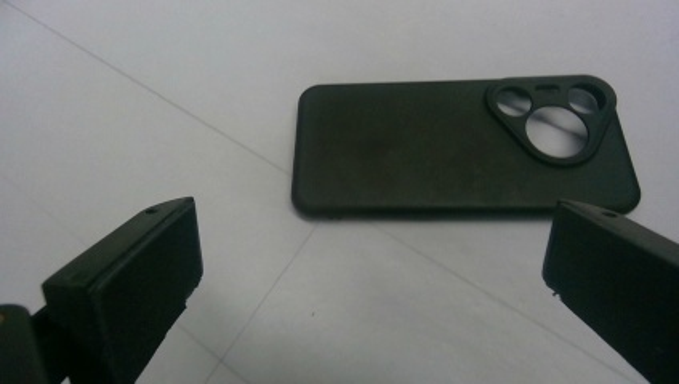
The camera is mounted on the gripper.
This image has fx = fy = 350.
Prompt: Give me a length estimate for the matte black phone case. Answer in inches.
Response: 6.4

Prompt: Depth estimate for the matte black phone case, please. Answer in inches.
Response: 7.0

